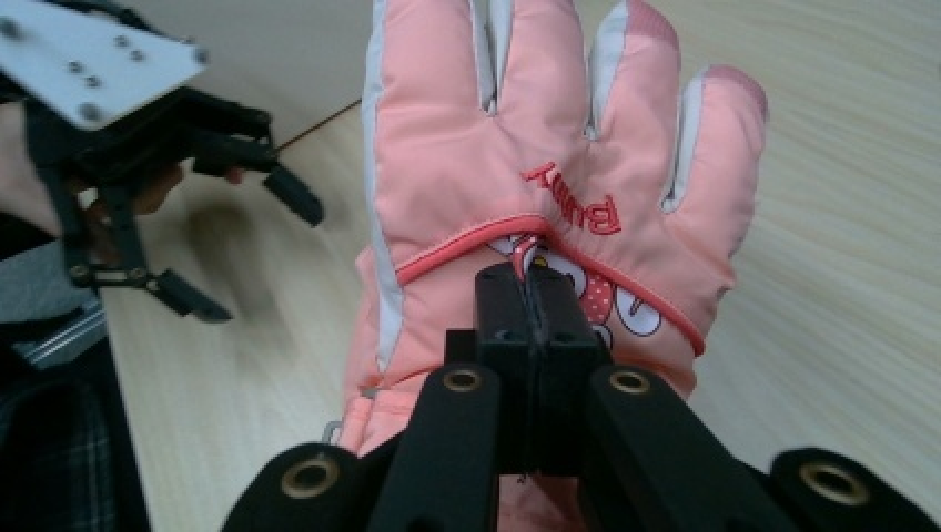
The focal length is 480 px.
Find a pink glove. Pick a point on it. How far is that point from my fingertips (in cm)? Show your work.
Where the fingertips would meet: at (507, 293), depth ≈ 11.2 cm
Pink glove: at (538, 160), depth ≈ 10.4 cm
Forward = object depth - fingertip depth = 10.4 - 11.2 = -0.8 cm
Right of the fingertips ≈ 0.6 cm
Down from the fingertips ≈ -2.9 cm
Straight-line distance = √(forward² + right² + down²) = √((-0.8)² + 0.6² + (-2.9)²) = 3.1 cm
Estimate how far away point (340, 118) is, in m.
0.379
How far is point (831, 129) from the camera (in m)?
0.281
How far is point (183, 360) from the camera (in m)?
0.281
